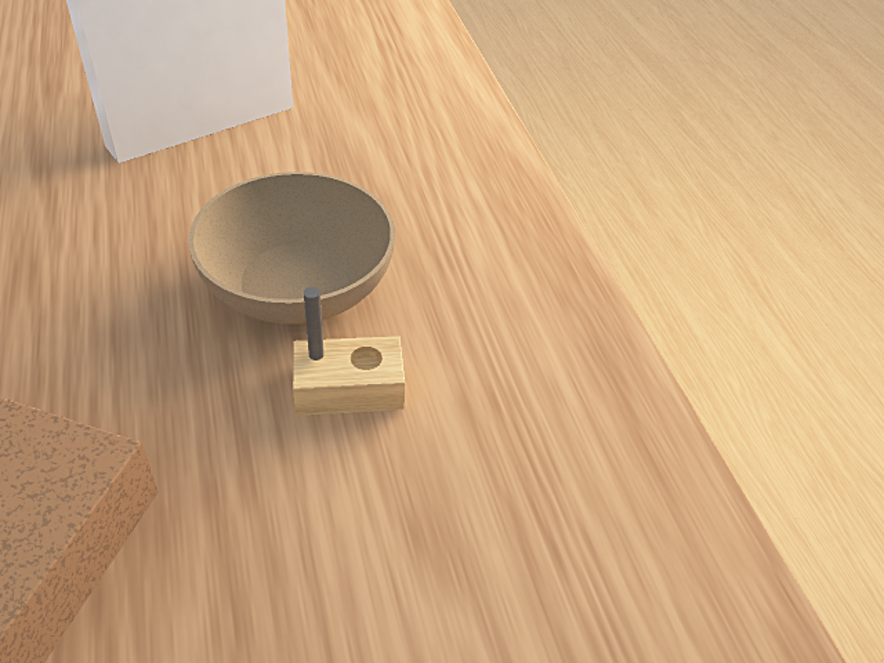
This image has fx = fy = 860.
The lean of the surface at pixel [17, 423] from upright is 90°.
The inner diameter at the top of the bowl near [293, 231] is 12 cm.
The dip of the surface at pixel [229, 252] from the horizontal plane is 46°.
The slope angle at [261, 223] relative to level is 49°.
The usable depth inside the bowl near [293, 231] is 4 cm.
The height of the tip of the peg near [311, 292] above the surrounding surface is 5 cm.
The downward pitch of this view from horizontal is 46°.
